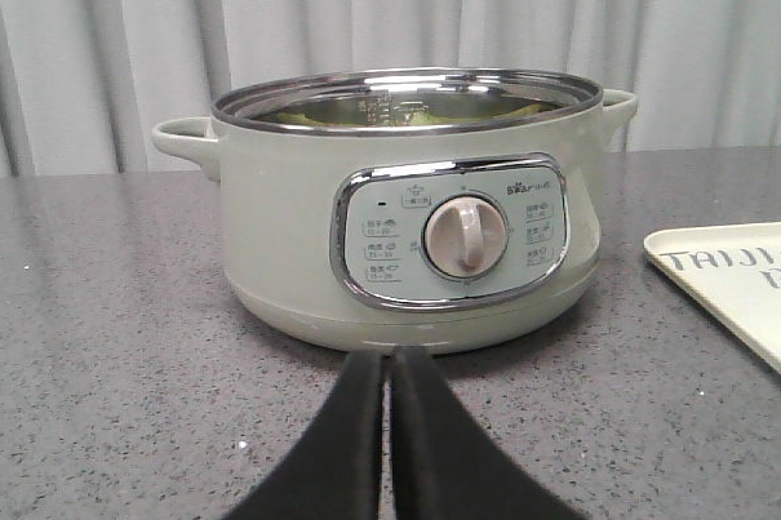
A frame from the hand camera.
Prompt: In the photo, does the tray @ (745,270) appear to the left of the hand?
Response: No.

Prompt: Distance from the jaw tips to the tray @ (745,270) along the approach axis in inches? Just the number.
Response: 11.5

